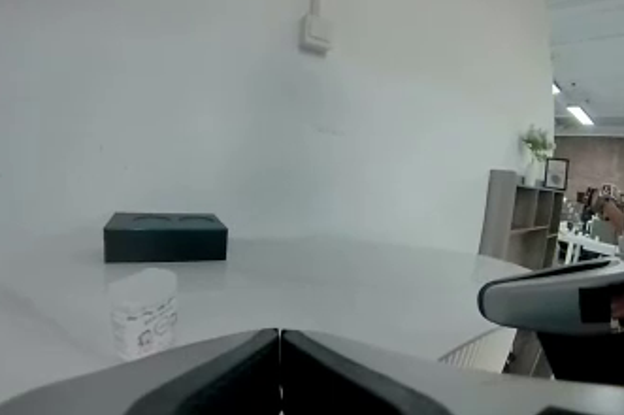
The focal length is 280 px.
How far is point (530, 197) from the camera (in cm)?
128.1
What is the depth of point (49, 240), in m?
0.545
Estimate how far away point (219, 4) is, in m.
0.624
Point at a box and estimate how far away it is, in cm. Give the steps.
Location: (136, 238)
Edge pixels: (104, 237), (227, 237)
Size in the image = 227 - 104 = 123 px
True size ≈ 23.4 cm
Distance = focal length · true size / size in the image = 280 · 23.4 / 123 = 53.3 cm
